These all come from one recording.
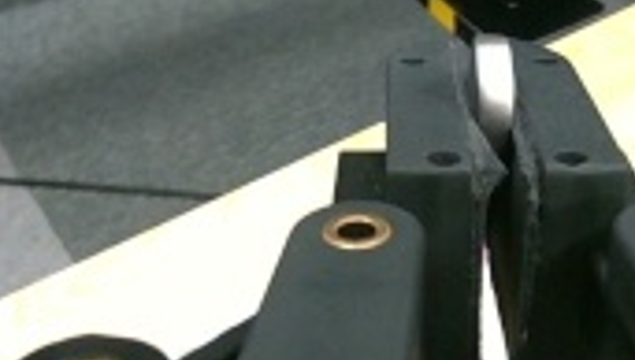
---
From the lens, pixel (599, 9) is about 1.7m away.
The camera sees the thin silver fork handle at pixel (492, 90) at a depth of 0.1m.
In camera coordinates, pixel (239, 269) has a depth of 0.5m.
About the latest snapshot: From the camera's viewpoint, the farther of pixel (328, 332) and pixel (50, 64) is pixel (50, 64).
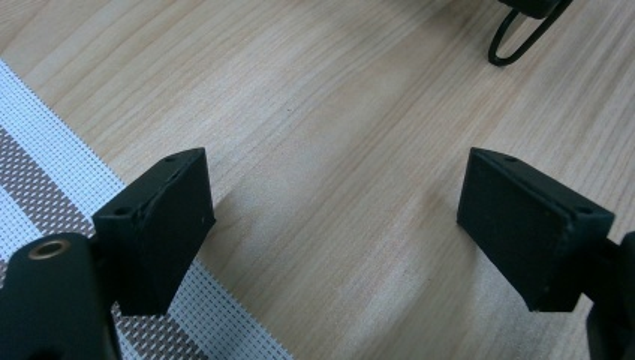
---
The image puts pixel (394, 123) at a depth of 0.1m.
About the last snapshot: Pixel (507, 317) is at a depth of 0.1m.
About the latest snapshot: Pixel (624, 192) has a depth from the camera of 0.1m.
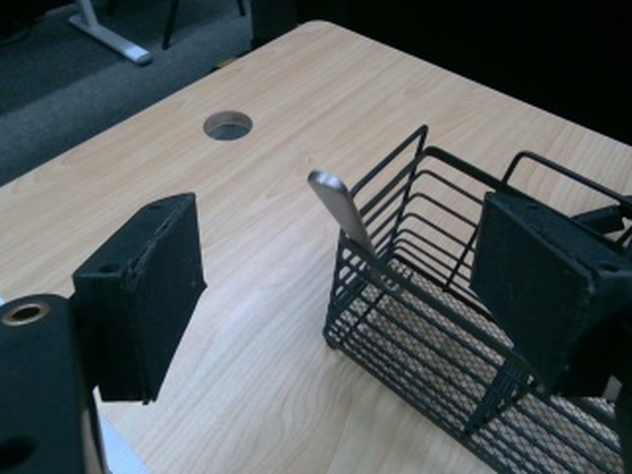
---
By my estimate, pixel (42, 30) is 1.8m from the camera.
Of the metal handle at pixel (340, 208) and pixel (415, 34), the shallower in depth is the metal handle at pixel (340, 208).
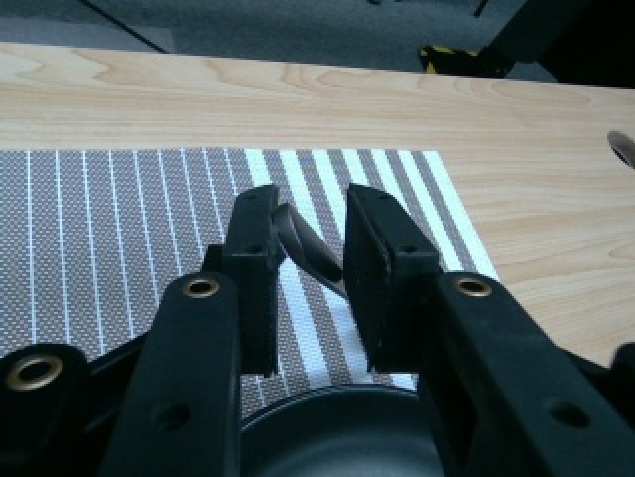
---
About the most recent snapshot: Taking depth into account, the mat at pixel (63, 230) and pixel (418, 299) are 0.2m apart.
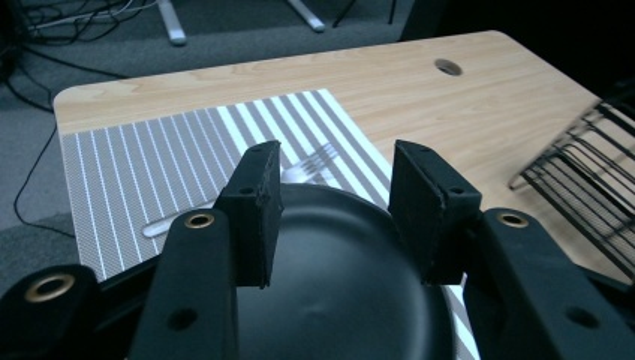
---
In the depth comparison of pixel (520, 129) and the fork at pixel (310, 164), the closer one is the fork at pixel (310, 164).
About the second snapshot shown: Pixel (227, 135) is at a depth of 0.1m.
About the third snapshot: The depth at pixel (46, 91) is 1.6m.
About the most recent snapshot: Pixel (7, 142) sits 1.0m from the camera.
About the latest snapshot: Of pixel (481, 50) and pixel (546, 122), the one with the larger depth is pixel (481, 50).
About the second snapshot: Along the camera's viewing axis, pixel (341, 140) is 0.1m out.
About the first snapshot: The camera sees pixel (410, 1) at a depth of 1.8m.
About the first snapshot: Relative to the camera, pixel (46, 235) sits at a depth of 1.3m.
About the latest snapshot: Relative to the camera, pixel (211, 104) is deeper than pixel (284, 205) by 0.1m.
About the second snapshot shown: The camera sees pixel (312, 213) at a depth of 0.1m.
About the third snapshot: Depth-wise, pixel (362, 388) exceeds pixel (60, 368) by 0.2m.
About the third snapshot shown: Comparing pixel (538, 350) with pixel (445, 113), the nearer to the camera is pixel (538, 350).
